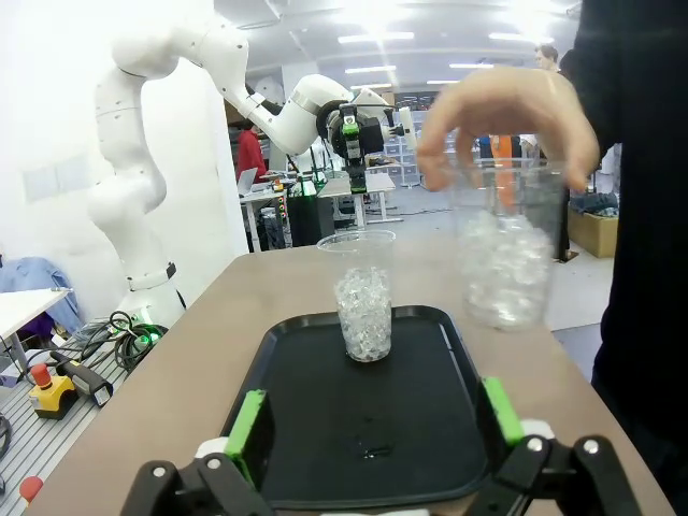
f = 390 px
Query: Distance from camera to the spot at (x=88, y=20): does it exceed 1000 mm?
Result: yes
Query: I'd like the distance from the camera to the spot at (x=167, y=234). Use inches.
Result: 74.0 in
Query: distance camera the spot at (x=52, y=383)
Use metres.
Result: 0.595 m
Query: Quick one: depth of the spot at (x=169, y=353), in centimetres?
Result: 54.7 cm
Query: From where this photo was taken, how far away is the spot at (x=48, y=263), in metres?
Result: 2.006 m
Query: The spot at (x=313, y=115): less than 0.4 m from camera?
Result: no
